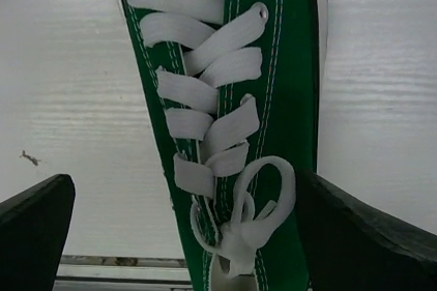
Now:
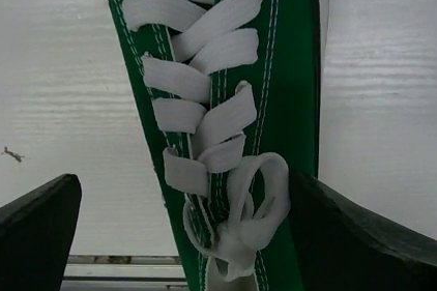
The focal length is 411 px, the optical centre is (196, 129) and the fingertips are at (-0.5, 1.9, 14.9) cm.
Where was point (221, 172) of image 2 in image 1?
[225, 176]
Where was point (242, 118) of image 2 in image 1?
[246, 128]
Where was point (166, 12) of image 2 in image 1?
[179, 32]
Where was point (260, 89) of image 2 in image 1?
[263, 102]
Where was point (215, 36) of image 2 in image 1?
[223, 54]
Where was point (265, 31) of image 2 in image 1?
[268, 49]
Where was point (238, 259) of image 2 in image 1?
[239, 257]
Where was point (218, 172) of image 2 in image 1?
[223, 176]
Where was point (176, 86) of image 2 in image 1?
[187, 97]
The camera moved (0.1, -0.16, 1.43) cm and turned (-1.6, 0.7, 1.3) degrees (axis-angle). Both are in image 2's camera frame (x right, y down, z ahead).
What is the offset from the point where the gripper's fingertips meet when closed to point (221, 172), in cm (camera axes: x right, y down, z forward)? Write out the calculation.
In image 1: (225, 176)
Lens distortion: small
Without the rotation = (225, 176) rotated by (1.6, -0.7, -1.3) degrees = (221, 164)
Parallax in y = 164 - 172 = -8 px, too small to triangulate
Depth by eye ≈ 13.5 cm
Right of the camera = (x - centre x) × depth / focal length = (221 - 196) × 13.5 / 411 = 0.8 cm
Down from the camera = (y - centre y) × depth / focal length = (172 - 129) × 13.5 / 411 = 1.4 cm
Offset = (right, down, depth) - fingertips = (0.8, 1.4, 13.5) - (-0.5, 1.9, 14.9) = (1.3, -0.5, -1.4) cm
Between the fingers? maybe
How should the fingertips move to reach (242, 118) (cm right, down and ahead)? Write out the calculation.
In image 1: (246, 128)
Lens distortion: small
Without the rotation = (246, 128) rotated by (1.6, -0.7, -1.3) degrees = (241, 115)
Parallax in y = 115 - 118 = -3 px, too small to triangulate
Depth by eye ≈ 13.8 cm
Right of the camera = (x - centre x) × depth / focal length = (242 - 196) × 13.8 / 411 = 1.5 cm
Down from the camera = (y - centre y) × depth / focal length = (118 - 129) × 13.8 / 411 = -0.4 cm
Offset = (right, down, depth) - fingertips = (1.5, -0.4, 13.8) - (-0.5, 1.9, 14.9) = (2.0, -2.3, -1.1) cm
Between the fingers? no
